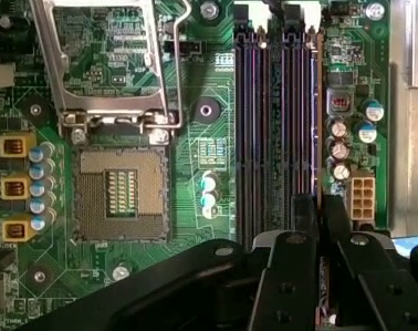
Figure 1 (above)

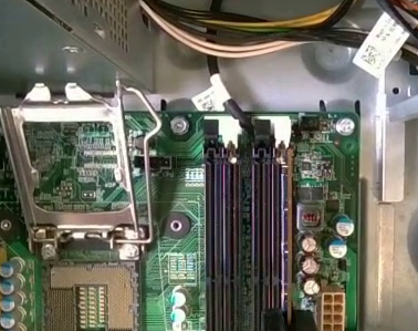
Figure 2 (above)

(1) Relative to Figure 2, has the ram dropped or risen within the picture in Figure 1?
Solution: risen
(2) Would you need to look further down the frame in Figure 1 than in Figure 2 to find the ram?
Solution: no
